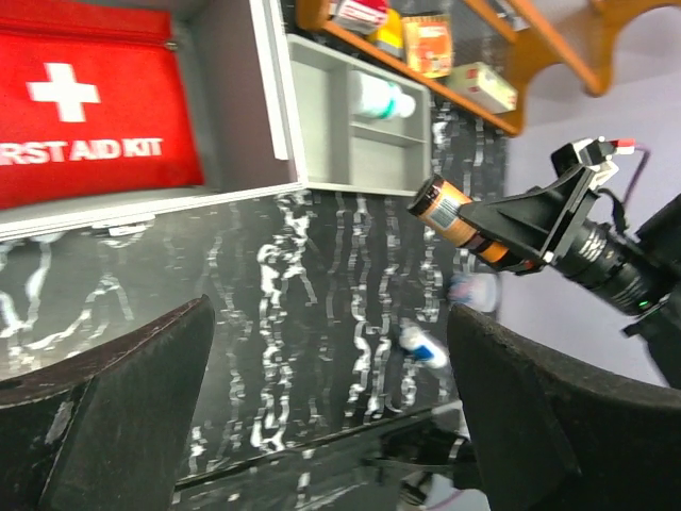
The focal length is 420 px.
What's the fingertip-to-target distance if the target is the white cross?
23.9 cm.
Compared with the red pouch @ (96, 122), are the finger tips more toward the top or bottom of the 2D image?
Bottom.
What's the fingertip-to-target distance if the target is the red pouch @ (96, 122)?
22.8 cm.
